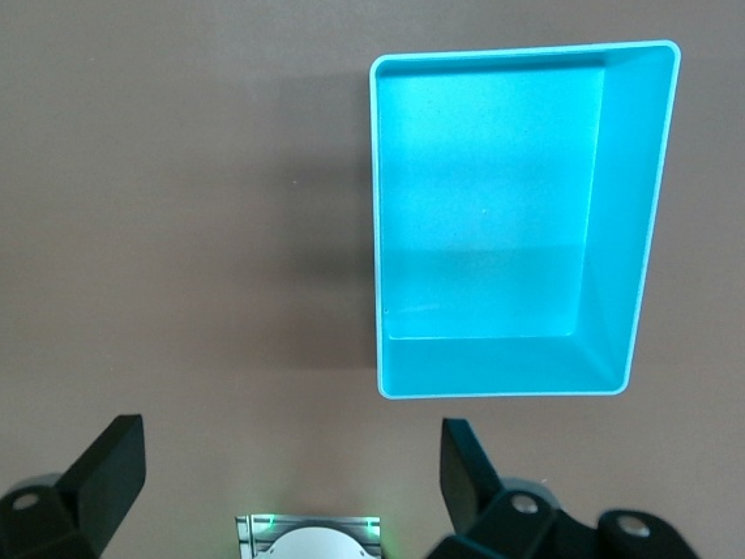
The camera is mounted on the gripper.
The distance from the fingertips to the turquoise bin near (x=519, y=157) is 43.7 centimetres.
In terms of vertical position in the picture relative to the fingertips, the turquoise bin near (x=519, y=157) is further up.
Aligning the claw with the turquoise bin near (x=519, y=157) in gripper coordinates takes 20.9 centimetres right and 11.1 centimetres up.
